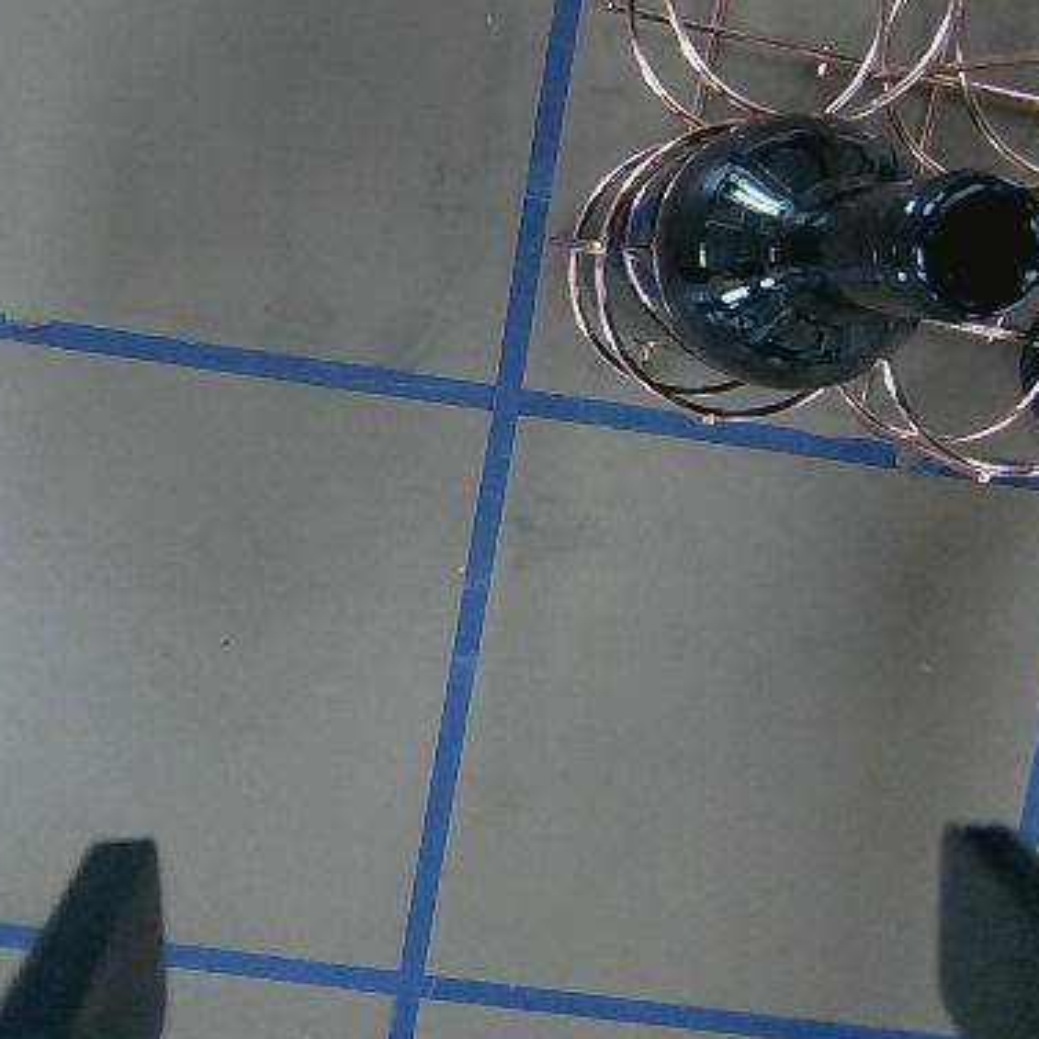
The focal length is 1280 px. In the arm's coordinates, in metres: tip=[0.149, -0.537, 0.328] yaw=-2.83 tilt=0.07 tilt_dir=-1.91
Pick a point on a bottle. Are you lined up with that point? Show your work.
Bottle: at (786, 249)
Going straight down, the gripper lands at: (444, 494)
Offset right in the image ≈ 0.078 m
Offset up in the image ≈ 0.081 m
Image right, in the arm's axes = (cos(yaw), sin(yaw)) = (cos(-2.83), sin(-2.83)) = (-0.952, -0.307)
Image up, in the arm's axes = (-sin(yaw), cos(yaw)) = (0.307, -0.952)
Move = offset right × image right + offset up × image up = 0.078 × (-0.952, -0.307) + 0.081 × (0.307, -0.952) = (-0.049, -0.101) m
New position = tip + move = (0.149, -0.537) + (-0.049, -0.101) = (0.100, -0.638) m
Length of the move = √((-0.049)² + (-0.101)²) = 0.112 m
Lined up (within 0.02 m)? 0.112 ≥ 0.02, so no
